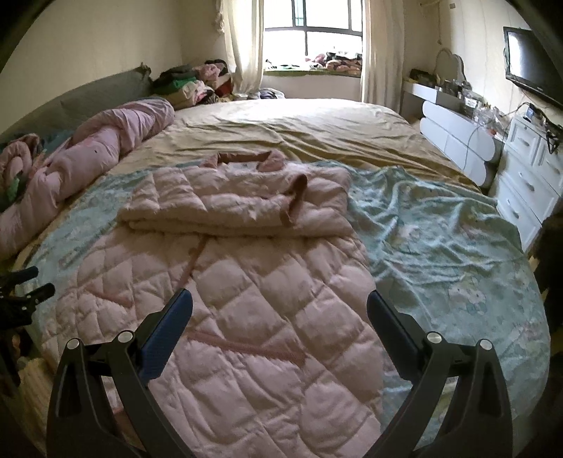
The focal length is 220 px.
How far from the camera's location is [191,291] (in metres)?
0.276

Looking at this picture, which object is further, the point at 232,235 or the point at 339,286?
the point at 232,235

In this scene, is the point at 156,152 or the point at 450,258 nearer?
the point at 450,258

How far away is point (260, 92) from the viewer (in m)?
2.130

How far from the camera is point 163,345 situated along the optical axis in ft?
0.237

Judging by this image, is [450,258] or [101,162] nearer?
[450,258]

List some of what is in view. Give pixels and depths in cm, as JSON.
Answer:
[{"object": "pink quilted jacket", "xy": [239, 204], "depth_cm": 35.3}, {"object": "long pink quilted coat", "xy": [246, 299], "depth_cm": 26.1}, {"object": "tan bedspread", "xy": [299, 127], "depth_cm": 83.6}, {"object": "pale green printed sheet", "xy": [440, 240], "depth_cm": 34.0}]

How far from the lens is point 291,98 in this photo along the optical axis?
234.9cm

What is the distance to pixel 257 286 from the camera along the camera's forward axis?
27.4 centimetres

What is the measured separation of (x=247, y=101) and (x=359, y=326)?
66.78 inches

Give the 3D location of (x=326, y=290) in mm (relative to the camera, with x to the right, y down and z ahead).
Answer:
(58, 73, 260)

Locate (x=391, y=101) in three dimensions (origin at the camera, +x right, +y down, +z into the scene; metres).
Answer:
(1.375, -1.590, 2.045)

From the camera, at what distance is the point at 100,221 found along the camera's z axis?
1.604 ft

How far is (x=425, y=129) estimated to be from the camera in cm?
156.7

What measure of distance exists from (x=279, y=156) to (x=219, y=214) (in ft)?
0.907

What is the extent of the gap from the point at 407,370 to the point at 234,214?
31.6 centimetres

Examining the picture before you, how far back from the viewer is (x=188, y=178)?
42.6 cm

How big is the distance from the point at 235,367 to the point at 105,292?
0.257 metres
